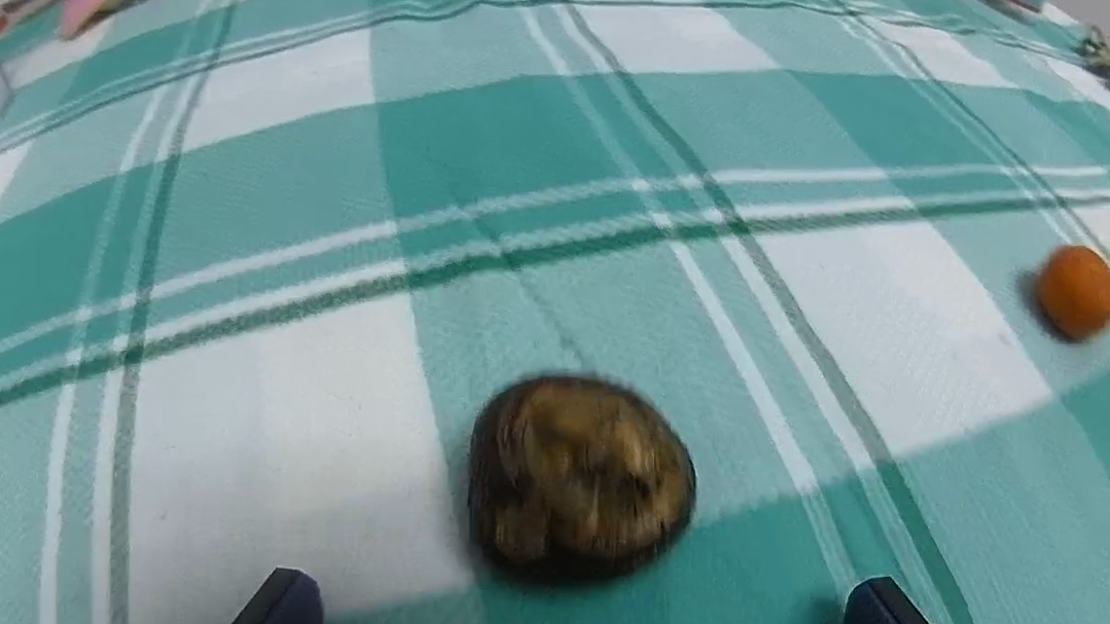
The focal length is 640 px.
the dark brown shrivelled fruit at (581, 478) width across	0.040 m
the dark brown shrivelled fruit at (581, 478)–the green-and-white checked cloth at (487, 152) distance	0.127 m
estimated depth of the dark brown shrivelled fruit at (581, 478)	0.102 m
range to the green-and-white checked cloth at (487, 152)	0.187 m
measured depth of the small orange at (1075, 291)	0.153 m
